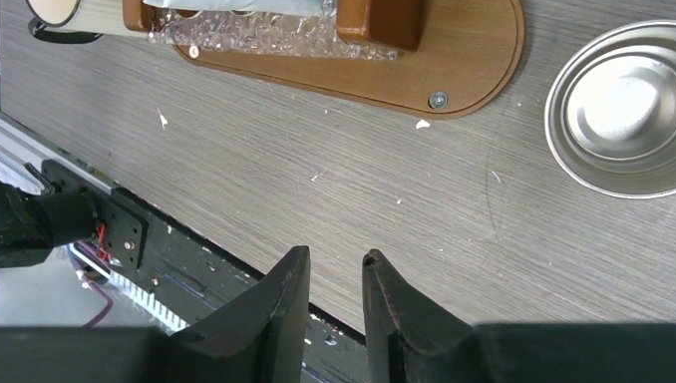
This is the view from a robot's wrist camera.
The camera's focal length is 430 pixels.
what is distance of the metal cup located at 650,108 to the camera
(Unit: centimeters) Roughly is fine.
25
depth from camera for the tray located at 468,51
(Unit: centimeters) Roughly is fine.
27
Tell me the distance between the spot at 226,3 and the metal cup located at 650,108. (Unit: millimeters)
243
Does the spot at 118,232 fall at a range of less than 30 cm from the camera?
nope
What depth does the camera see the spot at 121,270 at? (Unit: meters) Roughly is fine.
0.54
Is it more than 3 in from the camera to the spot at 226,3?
yep
